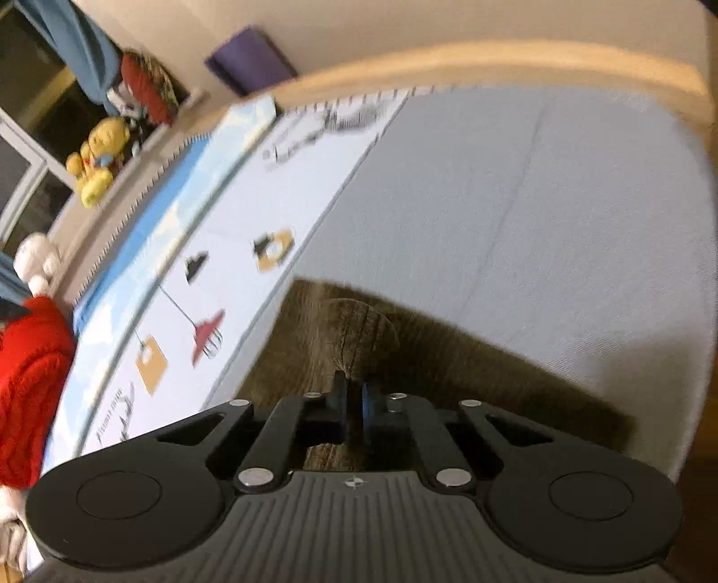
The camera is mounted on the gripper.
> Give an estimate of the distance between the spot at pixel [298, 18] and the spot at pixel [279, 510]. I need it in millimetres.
1158 millimeters
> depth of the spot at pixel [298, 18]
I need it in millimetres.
751 millimeters
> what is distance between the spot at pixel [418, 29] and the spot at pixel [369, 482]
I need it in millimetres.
941 millimeters
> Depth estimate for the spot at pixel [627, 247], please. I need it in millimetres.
172 millimeters
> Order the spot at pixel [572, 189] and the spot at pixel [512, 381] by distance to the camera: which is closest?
the spot at pixel [512, 381]
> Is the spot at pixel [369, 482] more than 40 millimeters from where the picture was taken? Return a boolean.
true
